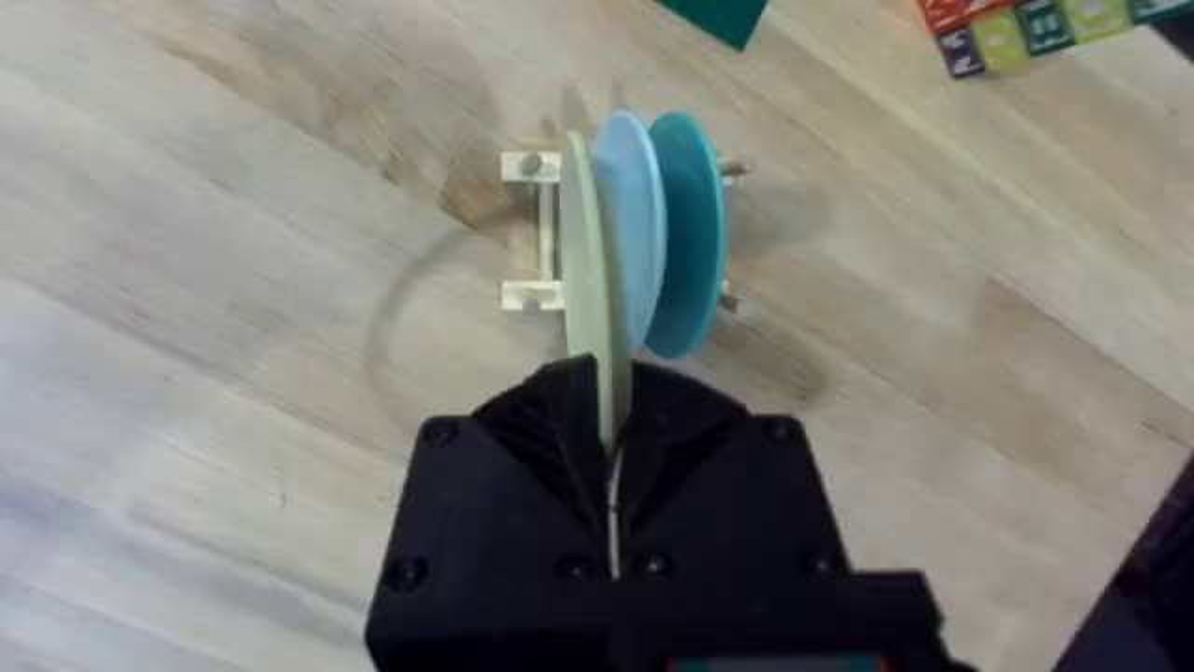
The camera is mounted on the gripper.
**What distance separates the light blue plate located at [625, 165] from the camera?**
Roughly 291 mm.

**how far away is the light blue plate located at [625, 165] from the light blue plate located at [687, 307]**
Roughly 66 mm.

